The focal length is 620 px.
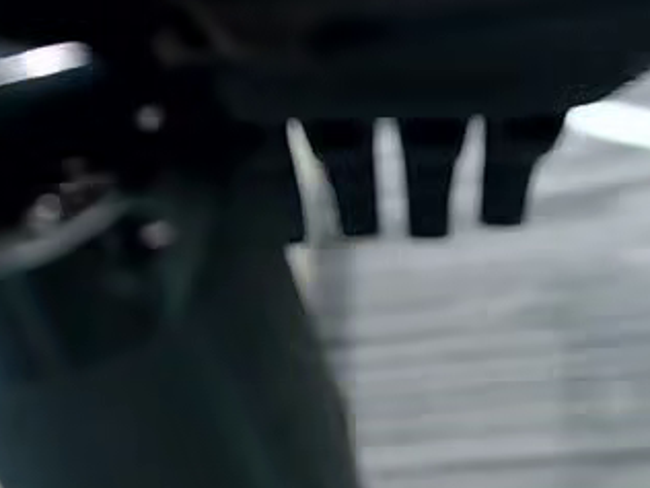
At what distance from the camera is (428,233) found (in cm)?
14.7

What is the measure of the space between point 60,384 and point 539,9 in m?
0.06

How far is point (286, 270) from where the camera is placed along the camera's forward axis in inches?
3.16

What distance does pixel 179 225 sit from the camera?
0.07 m

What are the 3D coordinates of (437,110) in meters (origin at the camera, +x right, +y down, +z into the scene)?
(0.013, -0.015, 0.068)

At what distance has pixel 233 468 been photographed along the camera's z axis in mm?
76

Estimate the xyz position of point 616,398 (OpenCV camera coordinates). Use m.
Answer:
(0.288, 0.154, 0.582)

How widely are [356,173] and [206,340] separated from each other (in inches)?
2.10

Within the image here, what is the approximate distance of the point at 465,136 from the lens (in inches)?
4.27

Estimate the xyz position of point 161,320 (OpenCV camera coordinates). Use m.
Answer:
(-0.016, 0.008, 0.065)

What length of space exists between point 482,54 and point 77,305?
4.4cm

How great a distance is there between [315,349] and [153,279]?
0.03 meters

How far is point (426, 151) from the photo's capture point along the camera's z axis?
0.11 meters

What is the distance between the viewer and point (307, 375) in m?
0.09

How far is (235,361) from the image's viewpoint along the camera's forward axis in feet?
0.24

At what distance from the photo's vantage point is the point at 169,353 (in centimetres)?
6.7

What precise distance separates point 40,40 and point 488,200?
102 mm
